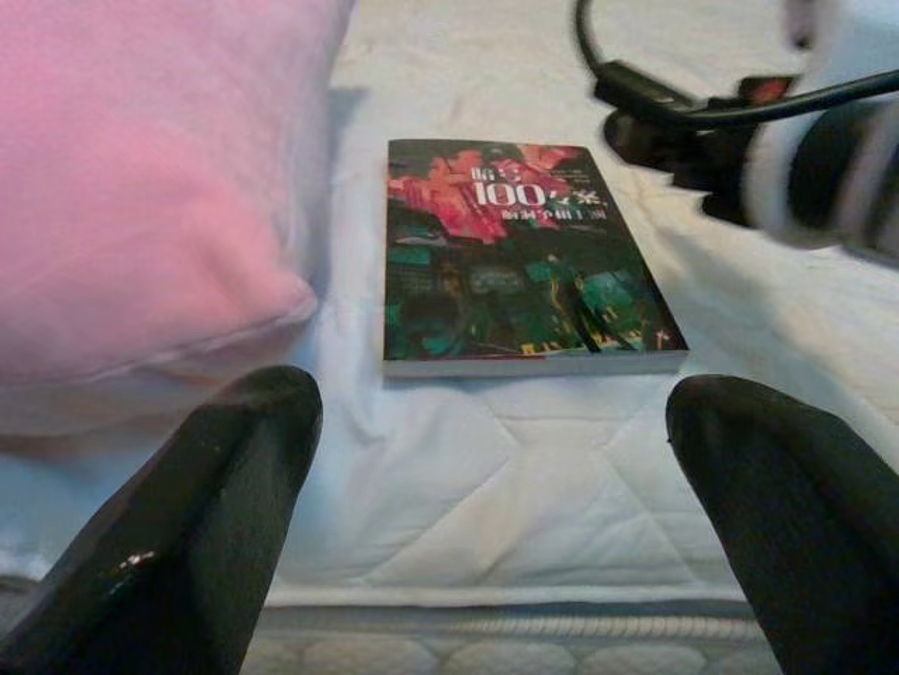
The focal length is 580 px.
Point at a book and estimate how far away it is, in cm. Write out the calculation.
Pixel: (520, 274)
Edge pixels: (386, 258), (642, 258)
Size in pixels = 642 - 386 = 256 px
True size ≈ 13.9 cm
Depth = focal length × true size / size in pixels = 580 × 13.9 / 256 = 31.5 cm
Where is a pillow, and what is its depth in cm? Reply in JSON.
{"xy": [163, 132], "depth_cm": 16.8}
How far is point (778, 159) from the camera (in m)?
0.199
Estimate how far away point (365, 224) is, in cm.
32.7
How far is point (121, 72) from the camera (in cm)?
17.8
